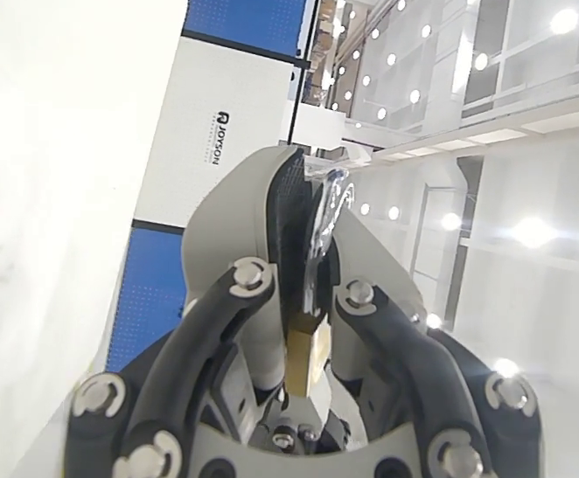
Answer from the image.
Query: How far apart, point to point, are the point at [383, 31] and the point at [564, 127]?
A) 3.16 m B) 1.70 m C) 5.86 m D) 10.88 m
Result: C) 5.86 m
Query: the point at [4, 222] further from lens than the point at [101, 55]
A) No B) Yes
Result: A) No
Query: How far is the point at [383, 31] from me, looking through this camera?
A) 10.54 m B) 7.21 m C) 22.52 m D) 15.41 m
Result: A) 10.54 m
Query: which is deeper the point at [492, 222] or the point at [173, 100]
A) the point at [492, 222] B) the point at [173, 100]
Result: A) the point at [492, 222]
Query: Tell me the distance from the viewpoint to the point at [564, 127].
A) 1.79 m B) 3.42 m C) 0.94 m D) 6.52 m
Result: D) 6.52 m
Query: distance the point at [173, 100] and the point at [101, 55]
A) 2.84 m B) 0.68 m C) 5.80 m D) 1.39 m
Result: A) 2.84 m
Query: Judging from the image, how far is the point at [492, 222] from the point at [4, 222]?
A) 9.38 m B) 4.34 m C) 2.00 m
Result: A) 9.38 m
